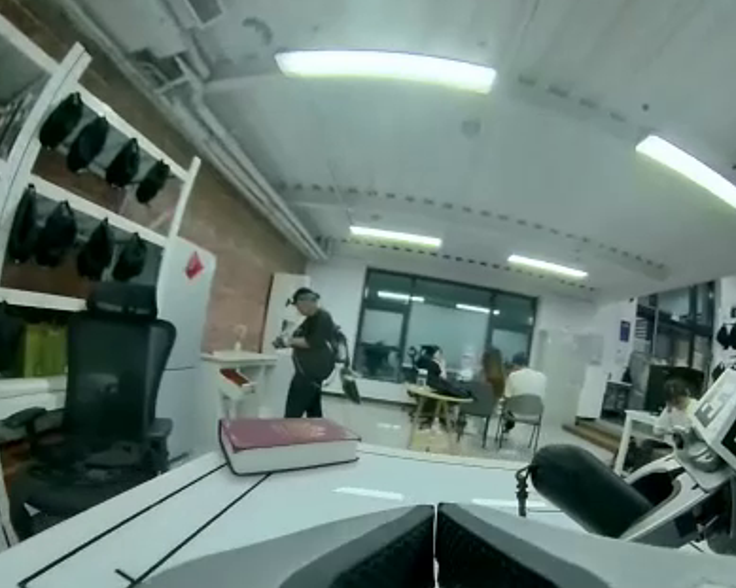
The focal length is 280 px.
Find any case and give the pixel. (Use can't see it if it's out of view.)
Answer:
x=585, y=488
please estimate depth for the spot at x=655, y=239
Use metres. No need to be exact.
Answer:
about 2.4 metres
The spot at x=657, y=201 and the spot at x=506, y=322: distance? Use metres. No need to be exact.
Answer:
about 3.1 metres
